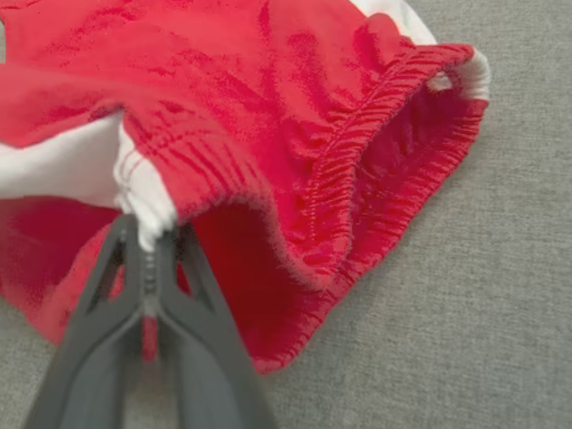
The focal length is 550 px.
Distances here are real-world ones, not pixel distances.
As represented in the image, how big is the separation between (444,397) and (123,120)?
128 millimetres

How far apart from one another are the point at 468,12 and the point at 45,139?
0.23m

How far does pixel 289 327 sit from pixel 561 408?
7.7 centimetres

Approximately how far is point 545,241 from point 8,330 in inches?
7.72

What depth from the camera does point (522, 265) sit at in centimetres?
20.2

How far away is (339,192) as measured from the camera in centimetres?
18.8

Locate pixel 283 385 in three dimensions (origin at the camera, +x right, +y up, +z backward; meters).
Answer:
(-0.002, -0.055, -0.187)

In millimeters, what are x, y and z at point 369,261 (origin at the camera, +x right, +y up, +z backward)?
(27, -16, -202)

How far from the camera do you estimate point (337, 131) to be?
0.20 meters

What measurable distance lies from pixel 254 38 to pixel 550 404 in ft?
0.59

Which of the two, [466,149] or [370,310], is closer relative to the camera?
[370,310]

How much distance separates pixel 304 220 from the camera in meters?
0.18

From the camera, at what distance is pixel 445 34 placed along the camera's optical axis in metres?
0.27

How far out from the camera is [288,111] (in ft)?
0.70

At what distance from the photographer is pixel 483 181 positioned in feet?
0.73

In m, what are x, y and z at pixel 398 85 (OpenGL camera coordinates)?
(0.038, 0.046, -0.210)

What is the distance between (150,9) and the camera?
29.4 centimetres

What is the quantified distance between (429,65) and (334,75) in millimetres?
32

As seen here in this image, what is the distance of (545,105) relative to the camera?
24.1 cm
